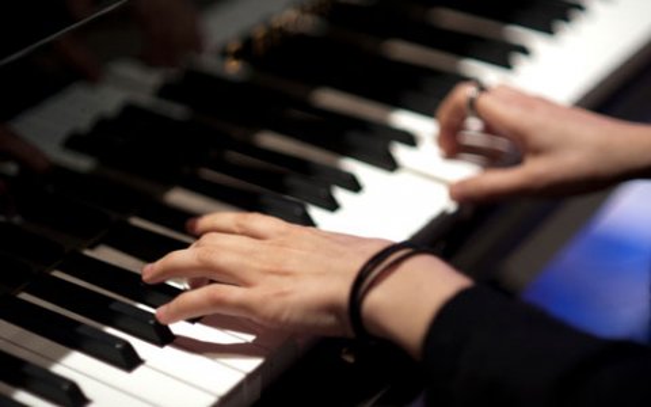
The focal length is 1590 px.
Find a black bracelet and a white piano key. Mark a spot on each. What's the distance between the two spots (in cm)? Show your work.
Black bracelet: pixel (372, 277), depth ≈ 88.7 cm
White piano key: pixel (195, 335), depth ≈ 91.0 cm
Gap across the image ≈ 10.6 cm
Depth gap = 91.0 - 88.7 = 2.3 cm
Total distance = sqrt(gap across the image^2 + depth gap^2) = sqrt(10.6^2 + 2.3^2) = 10.8 cm
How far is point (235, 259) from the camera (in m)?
0.909
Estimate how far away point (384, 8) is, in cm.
124.8
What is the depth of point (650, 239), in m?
1.237
